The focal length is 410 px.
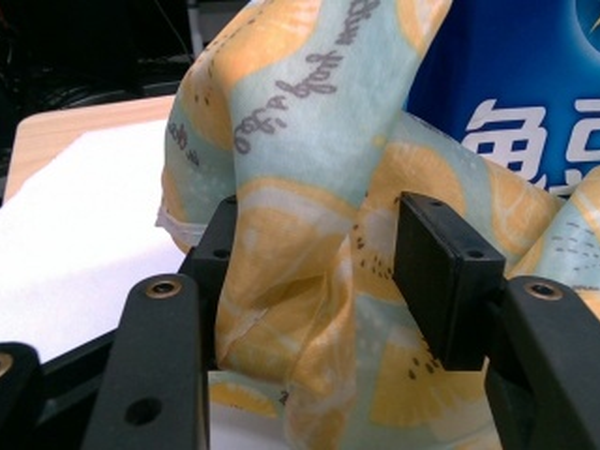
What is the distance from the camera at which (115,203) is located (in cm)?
32.7

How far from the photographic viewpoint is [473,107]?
12.8 centimetres

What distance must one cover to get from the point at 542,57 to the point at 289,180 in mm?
98

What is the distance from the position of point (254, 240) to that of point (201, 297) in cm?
1.6

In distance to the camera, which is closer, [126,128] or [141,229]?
[141,229]

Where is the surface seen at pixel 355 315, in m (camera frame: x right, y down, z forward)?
(0.013, 0.021, 0.092)

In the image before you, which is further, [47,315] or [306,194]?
[47,315]

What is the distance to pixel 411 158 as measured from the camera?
4.41 inches

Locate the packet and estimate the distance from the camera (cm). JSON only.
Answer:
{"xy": [561, 92], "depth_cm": 13.1}

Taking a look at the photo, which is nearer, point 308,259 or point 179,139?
point 308,259

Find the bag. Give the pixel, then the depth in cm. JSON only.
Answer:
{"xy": [299, 113], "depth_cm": 8.0}

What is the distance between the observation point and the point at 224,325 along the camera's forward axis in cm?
8.1

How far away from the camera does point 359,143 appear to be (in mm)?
81

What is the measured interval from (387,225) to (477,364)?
0.04 meters

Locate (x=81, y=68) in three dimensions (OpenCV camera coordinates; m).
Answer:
(-0.888, -0.637, 1.653)

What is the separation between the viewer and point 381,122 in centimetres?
8.2

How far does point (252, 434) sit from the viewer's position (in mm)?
206

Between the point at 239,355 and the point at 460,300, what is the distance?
0.148ft

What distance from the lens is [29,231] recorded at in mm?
300
